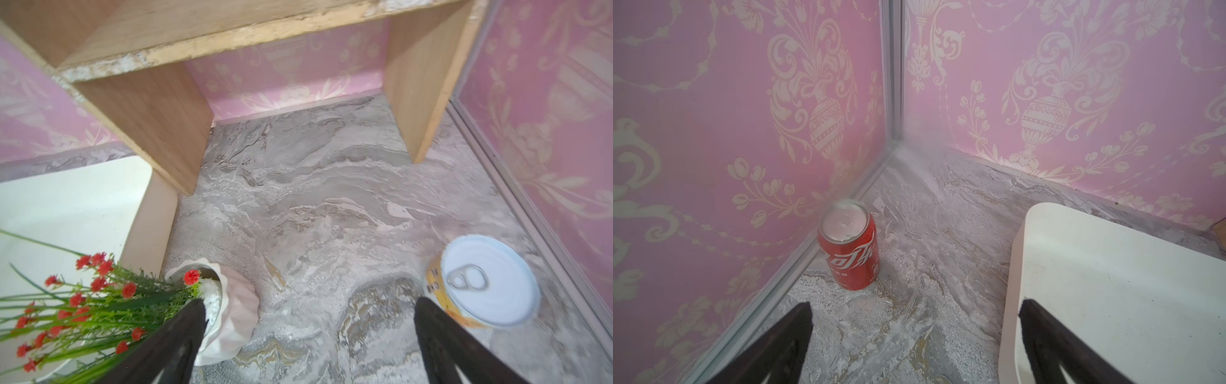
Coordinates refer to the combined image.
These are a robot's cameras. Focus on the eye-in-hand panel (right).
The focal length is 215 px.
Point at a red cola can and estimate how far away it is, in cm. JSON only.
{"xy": [850, 245], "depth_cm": 22.1}
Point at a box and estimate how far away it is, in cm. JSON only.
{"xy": [1110, 282], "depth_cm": 32.5}
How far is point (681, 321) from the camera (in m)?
0.241
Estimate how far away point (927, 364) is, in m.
0.251
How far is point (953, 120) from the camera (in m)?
0.504
